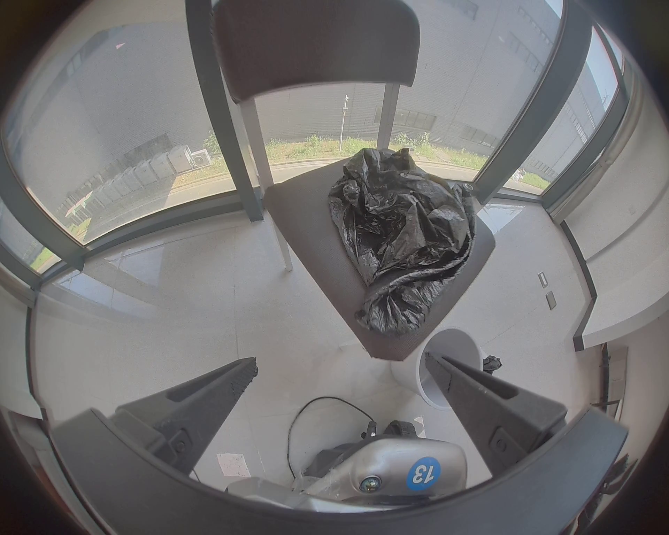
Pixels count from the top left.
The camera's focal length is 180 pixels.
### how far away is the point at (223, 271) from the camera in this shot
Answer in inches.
26.7 inches

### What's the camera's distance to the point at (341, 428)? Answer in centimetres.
49.0 centimetres

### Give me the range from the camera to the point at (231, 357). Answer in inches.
21.8 inches

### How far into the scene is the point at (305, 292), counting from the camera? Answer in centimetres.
68.2 centimetres

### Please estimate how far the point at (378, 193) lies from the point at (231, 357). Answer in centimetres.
68.4 centimetres

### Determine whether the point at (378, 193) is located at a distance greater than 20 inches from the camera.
no

